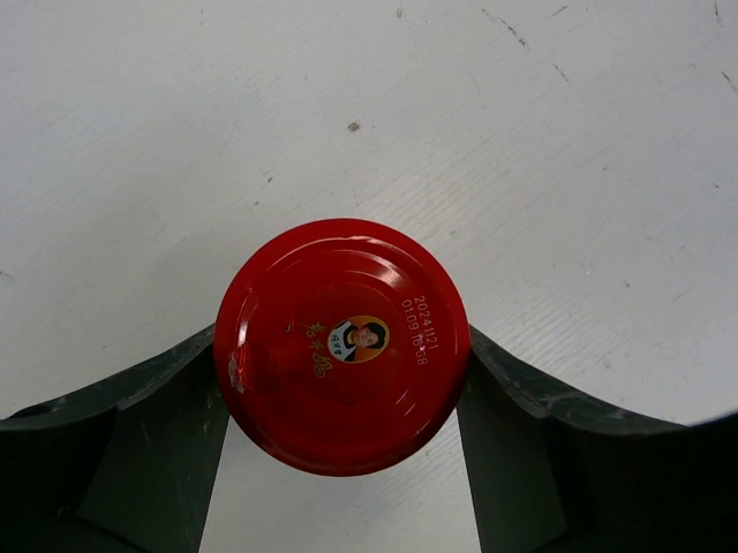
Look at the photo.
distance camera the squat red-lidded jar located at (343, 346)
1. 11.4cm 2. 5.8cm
1.
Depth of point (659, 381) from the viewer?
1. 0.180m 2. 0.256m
2.
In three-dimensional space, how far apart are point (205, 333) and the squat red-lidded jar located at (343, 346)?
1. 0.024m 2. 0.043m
2.
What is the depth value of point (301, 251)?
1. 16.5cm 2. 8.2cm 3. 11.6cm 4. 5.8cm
3.
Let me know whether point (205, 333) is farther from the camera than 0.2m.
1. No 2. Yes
1.
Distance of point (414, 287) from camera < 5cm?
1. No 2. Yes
1.
